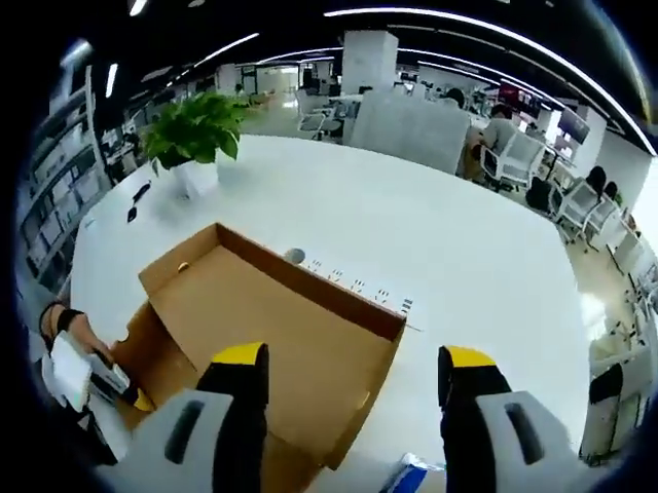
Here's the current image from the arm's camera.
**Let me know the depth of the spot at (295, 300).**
Around 244 millimetres

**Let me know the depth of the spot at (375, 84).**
Around 3897 millimetres

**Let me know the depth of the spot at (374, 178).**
Around 612 millimetres

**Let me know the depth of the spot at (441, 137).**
Around 695 millimetres

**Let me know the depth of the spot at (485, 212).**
Around 525 millimetres

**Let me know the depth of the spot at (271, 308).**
Around 230 millimetres

